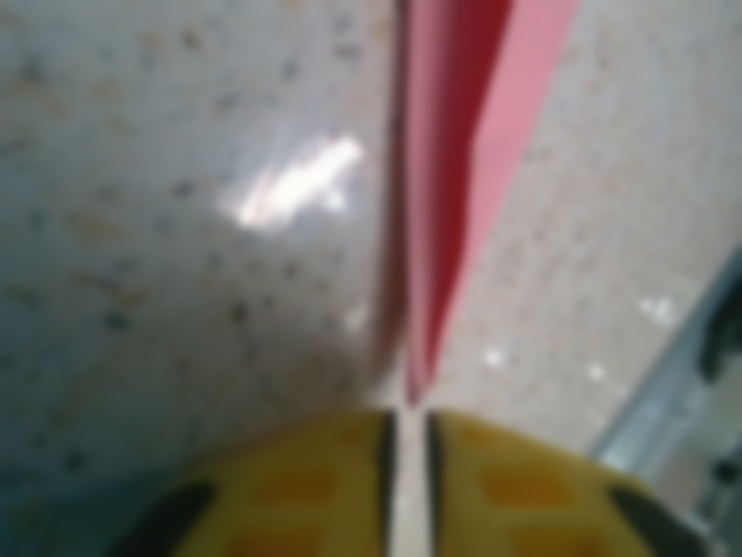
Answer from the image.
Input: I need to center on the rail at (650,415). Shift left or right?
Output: right
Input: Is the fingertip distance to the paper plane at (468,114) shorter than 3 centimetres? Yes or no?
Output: no
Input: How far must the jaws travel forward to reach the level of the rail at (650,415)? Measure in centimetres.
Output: 13.5
